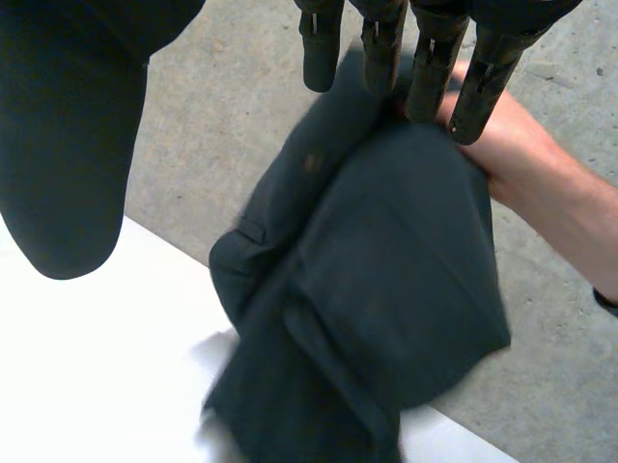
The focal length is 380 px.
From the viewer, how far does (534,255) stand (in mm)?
599

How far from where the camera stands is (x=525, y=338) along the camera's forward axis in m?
0.611

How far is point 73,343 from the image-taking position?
0.429 m

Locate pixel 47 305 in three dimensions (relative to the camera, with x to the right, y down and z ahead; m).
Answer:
(-0.319, 0.096, 0.467)

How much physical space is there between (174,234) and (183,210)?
0.188ft

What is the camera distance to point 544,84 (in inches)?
22.79

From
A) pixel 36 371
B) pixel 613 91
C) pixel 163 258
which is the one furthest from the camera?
pixel 163 258

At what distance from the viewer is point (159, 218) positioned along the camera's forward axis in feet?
2.678

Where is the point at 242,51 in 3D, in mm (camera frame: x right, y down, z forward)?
(-120, -339, 726)

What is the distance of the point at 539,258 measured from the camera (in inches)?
23.48

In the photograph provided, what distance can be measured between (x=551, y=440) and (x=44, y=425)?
0.708m

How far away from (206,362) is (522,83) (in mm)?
626

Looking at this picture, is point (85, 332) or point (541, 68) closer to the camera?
point (85, 332)

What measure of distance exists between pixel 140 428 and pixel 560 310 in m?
0.609

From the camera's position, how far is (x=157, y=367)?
17.82 inches

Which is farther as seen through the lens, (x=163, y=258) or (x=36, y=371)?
(x=163, y=258)

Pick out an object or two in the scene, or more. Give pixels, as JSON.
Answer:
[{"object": "shorts", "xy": [377, 290]}]

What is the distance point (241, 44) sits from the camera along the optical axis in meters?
0.725
